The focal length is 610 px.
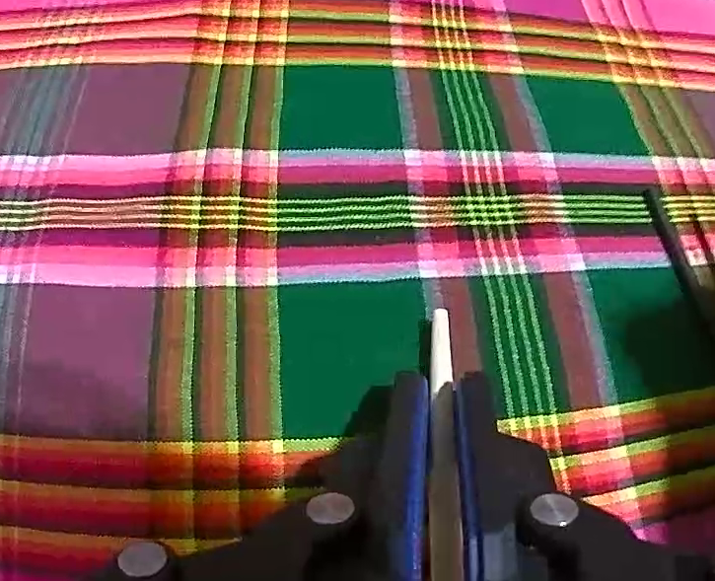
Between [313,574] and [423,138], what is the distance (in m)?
0.12

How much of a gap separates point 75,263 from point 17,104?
0.209 feet

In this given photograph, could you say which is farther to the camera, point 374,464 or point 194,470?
point 194,470

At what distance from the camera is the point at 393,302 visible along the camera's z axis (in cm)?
14.4

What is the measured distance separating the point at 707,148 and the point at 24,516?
0.744 feet

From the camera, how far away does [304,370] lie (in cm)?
13.4

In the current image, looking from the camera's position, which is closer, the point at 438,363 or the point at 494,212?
the point at 438,363

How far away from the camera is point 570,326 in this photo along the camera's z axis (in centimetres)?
14.4

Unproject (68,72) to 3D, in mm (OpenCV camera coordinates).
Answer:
(-93, -65, 167)

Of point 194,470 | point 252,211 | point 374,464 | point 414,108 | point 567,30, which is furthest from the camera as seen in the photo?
point 567,30

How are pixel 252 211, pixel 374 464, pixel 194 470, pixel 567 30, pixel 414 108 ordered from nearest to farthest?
1. pixel 374 464
2. pixel 194 470
3. pixel 252 211
4. pixel 414 108
5. pixel 567 30

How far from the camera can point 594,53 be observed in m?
0.20

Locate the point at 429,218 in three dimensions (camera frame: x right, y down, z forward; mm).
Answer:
(19, -19, 155)

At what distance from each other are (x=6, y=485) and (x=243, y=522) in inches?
2.17

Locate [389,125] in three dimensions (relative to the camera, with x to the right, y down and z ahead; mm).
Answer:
(8, -47, 168)

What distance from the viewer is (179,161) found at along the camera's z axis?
15.6 centimetres

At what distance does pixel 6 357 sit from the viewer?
12.7 cm

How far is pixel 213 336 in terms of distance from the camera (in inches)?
5.33

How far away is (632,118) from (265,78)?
0.393ft

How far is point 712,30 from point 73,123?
0.826 ft

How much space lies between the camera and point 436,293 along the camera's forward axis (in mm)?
145

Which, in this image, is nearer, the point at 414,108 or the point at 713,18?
the point at 414,108

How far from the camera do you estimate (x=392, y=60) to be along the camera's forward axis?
0.18 m
